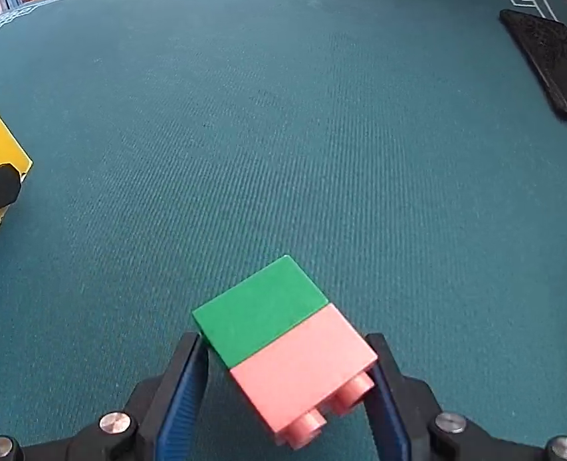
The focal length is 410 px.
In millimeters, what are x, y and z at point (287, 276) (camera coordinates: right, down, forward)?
(1, 12, 107)

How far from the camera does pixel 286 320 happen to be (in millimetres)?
99

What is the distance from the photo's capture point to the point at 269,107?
23.7 centimetres

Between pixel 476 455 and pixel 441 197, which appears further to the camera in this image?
pixel 441 197

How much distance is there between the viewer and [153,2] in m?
0.363

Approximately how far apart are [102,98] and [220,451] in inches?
9.53

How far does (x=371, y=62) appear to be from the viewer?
0.263 meters

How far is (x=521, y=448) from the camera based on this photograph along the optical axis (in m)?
0.067

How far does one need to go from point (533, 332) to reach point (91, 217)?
8.50 inches

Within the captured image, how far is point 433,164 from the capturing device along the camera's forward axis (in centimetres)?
20.3

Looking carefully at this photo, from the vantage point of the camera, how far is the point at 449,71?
256 mm

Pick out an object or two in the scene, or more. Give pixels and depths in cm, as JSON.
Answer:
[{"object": "tilted two-colour block", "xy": [286, 349], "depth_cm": 9.5}]

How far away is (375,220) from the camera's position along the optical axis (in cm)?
18.3

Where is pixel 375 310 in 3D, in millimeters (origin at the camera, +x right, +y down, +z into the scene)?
(37, 32, 157)

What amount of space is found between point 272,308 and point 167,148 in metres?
0.151

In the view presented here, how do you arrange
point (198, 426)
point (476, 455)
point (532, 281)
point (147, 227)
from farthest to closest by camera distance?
1. point (147, 227)
2. point (532, 281)
3. point (198, 426)
4. point (476, 455)

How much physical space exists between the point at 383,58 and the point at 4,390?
30.2 cm

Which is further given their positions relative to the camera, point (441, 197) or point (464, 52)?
point (464, 52)
